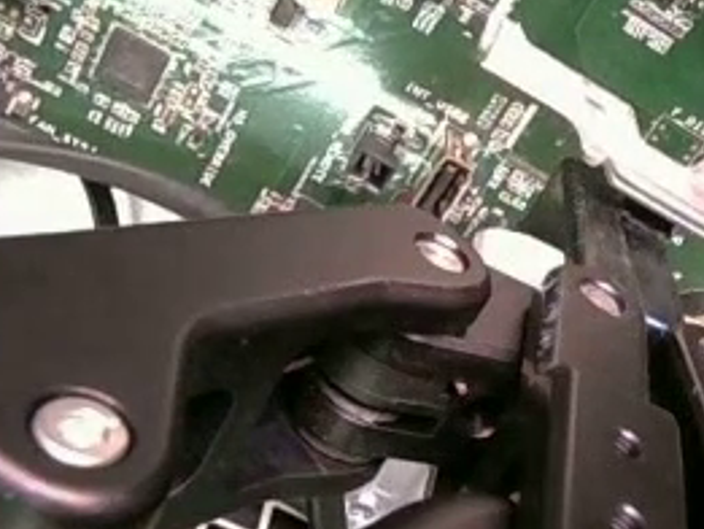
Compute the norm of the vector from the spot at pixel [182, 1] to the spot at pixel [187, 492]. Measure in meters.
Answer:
approximately 0.119 meters
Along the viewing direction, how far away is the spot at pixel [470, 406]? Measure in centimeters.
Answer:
approximately 11.4 centimeters
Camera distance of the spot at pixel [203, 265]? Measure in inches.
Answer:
approximately 3.7 inches
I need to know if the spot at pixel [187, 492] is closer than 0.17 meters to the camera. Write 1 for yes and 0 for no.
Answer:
1
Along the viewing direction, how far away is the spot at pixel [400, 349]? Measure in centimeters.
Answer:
approximately 10.8 centimeters
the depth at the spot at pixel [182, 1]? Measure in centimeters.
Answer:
approximately 19.5 centimeters
